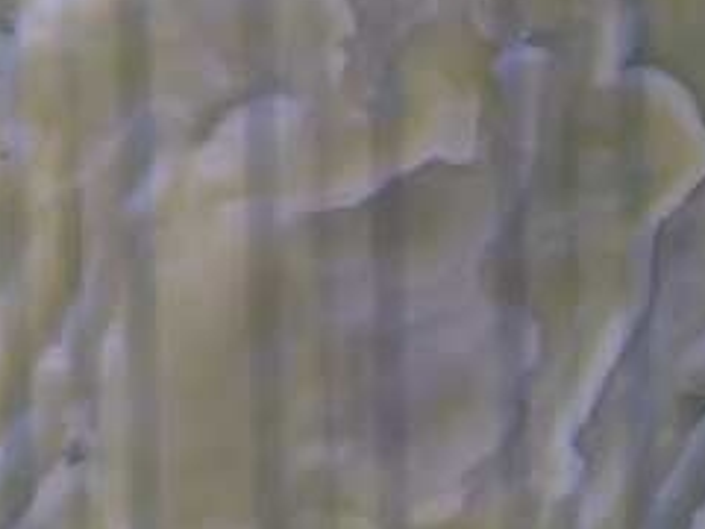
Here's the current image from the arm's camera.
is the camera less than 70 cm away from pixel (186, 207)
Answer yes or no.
Yes

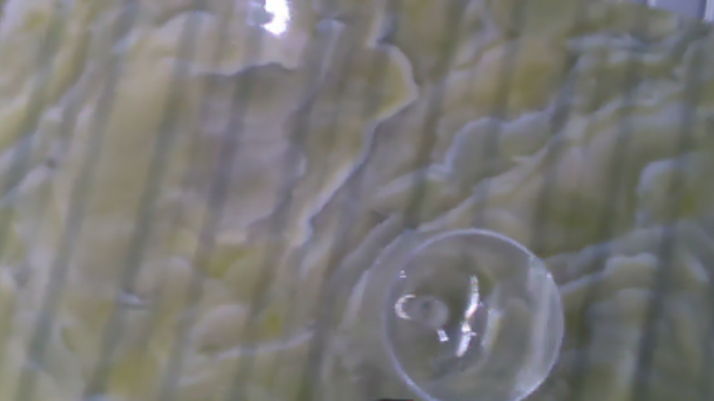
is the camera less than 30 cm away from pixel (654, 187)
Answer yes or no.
No

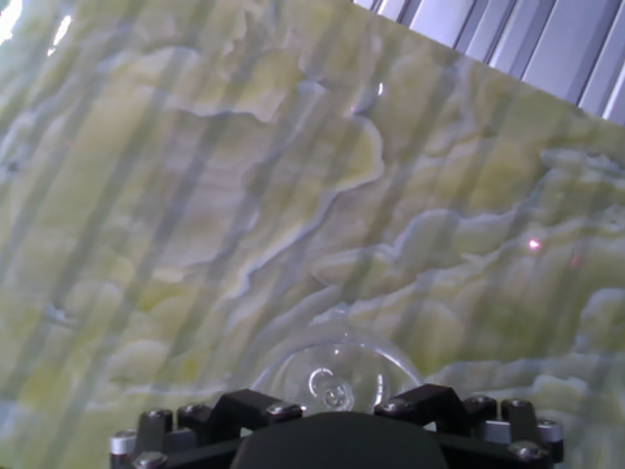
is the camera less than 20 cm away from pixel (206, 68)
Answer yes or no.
No

